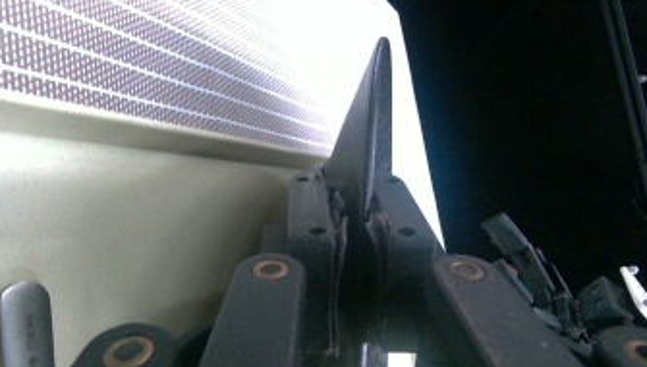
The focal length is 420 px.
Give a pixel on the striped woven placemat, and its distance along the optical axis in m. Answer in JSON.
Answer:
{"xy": [134, 47], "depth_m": 0.159}

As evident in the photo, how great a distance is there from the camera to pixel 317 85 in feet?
1.008

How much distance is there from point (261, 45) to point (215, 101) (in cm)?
6.6

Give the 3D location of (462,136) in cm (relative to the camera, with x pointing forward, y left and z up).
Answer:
(122.0, -39.6, 13.5)

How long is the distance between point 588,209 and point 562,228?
7.4 centimetres

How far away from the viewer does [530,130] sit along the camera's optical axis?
114.2cm

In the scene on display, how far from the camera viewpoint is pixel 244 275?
0.234ft

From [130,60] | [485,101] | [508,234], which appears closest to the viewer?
[130,60]

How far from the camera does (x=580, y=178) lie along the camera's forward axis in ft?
3.542

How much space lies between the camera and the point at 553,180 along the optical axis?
43.67 inches

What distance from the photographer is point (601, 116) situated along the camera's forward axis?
106.1 cm

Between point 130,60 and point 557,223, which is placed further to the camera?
point 557,223

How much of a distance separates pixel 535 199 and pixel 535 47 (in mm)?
407

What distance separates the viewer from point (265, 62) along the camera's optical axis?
24.7 cm

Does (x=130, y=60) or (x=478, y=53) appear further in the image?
(x=478, y=53)

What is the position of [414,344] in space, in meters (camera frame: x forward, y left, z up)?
(0.085, -0.018, -0.033)

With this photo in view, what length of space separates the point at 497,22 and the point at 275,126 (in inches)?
45.52

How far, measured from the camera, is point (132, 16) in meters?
0.162
